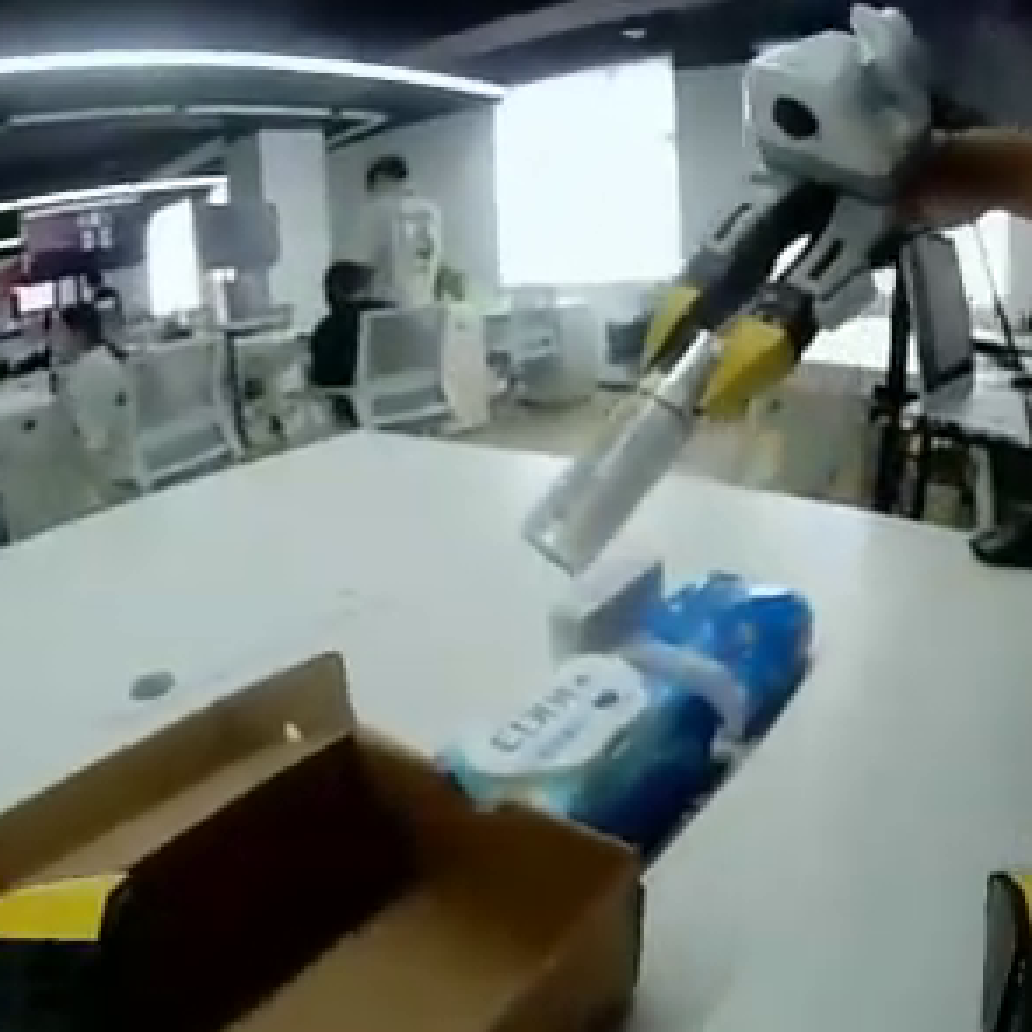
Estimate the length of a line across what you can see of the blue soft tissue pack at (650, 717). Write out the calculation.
Real span ~ 10.6 cm
Edges: (598, 648), (707, 793)
Span in pixels = sqrt((707 - 598)**2 + (793 - 648)**2) = 181 px
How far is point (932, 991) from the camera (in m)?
0.261
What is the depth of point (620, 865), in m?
0.254
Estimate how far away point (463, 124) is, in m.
5.632
